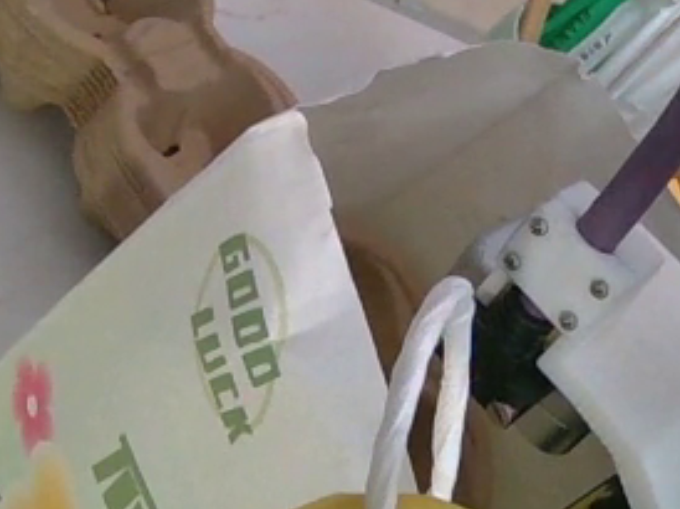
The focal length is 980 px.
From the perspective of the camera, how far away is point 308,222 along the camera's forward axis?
18.2 cm

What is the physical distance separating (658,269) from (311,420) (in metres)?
0.072

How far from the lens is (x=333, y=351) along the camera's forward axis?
175 millimetres

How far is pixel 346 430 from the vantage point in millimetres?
172

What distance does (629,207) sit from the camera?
0.166m

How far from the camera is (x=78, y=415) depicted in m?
0.235

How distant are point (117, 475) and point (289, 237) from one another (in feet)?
0.257

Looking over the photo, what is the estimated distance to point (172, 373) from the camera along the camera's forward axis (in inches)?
8.05

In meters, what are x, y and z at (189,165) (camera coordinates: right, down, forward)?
(-0.070, -0.042, 0.458)

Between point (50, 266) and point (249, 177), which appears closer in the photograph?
point (249, 177)

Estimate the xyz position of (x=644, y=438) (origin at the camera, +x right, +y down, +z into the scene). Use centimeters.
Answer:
(5.2, 3.1, 16.8)

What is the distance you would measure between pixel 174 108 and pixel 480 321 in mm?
283

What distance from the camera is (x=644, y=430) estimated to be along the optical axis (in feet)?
0.554

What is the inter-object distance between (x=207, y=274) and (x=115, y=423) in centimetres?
5.0

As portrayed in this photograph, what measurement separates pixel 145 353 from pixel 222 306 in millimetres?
31

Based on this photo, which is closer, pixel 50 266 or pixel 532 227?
pixel 532 227

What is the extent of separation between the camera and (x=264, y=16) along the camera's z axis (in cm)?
61.0

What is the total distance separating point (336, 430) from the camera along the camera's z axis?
0.173 meters

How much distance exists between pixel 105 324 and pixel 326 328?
0.228 feet

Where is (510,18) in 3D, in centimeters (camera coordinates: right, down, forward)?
(8.7, -12.1, 49.2)
